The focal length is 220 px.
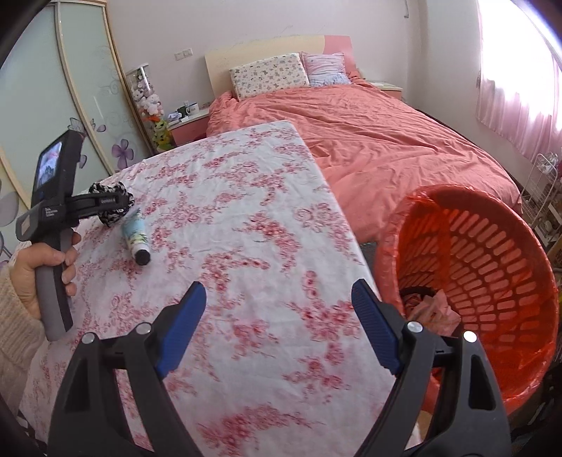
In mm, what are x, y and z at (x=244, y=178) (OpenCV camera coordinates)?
(-44, -64, 265)

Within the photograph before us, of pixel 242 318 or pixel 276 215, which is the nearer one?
pixel 242 318

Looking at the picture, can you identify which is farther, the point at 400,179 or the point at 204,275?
the point at 400,179

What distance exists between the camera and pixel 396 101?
1270 millimetres

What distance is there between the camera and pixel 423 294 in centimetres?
33.3

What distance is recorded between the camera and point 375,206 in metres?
0.531

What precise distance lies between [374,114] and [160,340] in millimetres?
1370

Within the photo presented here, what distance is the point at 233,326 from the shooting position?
0.140m

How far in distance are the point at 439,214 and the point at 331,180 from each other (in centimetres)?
43.3

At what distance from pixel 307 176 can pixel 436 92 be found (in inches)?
116.68

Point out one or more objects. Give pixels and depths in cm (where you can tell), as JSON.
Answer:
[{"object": "white wire rack", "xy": [541, 190]}, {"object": "coral duvet", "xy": [369, 141], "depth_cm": 83.0}, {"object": "black cap", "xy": [142, 257], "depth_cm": 18.0}, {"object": "orange trash basket", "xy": [492, 267]}]

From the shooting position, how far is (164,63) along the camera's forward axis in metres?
1.427

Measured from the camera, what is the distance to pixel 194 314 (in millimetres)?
94

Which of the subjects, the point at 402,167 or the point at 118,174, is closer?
the point at 118,174

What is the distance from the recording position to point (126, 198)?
258 mm

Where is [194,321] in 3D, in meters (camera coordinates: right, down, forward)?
(-0.041, 0.045, 0.093)

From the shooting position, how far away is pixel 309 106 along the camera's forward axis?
1274 millimetres

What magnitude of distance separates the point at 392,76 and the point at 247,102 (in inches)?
76.57
